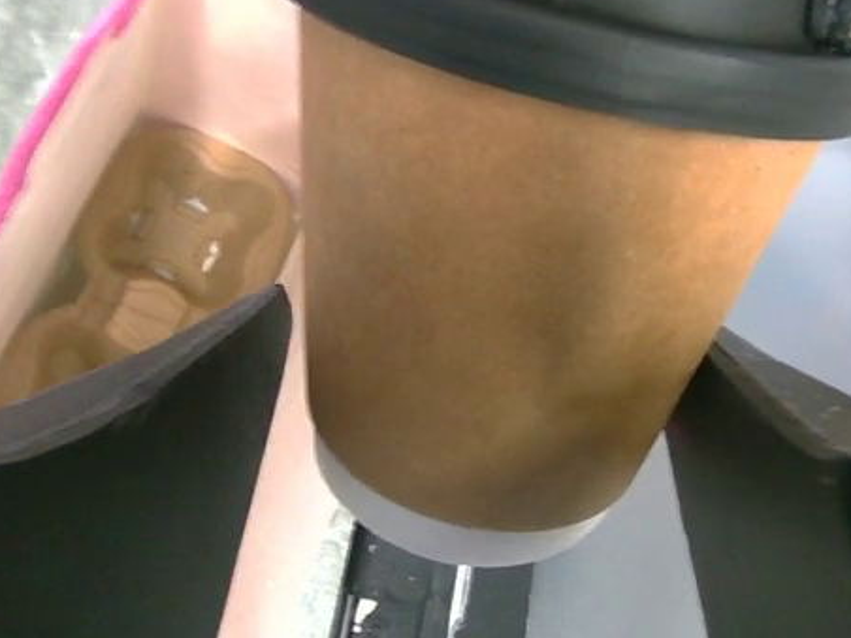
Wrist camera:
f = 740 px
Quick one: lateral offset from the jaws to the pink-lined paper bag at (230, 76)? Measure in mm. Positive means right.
-126

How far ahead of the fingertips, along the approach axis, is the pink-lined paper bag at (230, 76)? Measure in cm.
19.7

